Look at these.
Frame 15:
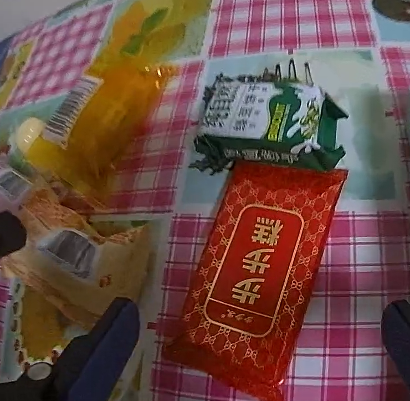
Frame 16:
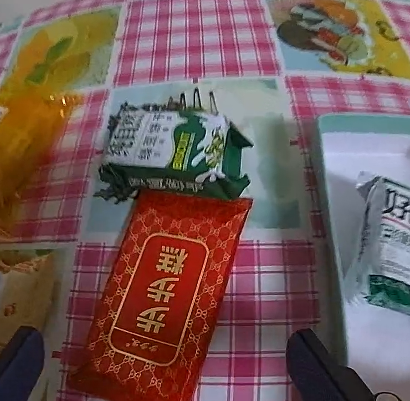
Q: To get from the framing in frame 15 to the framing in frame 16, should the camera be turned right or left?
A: Right.
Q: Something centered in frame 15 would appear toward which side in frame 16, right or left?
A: Left.
